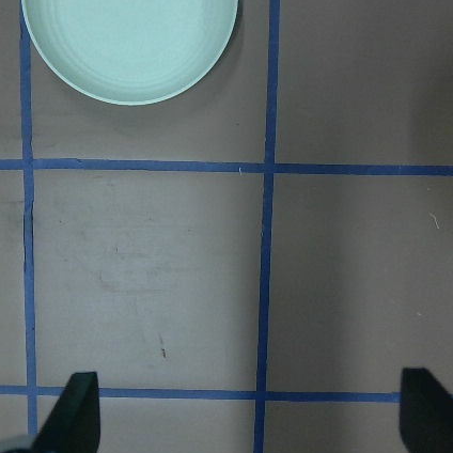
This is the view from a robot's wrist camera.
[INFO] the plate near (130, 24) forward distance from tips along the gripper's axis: 33.7 centimeters
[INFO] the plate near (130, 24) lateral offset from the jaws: Left 8.7 centimeters
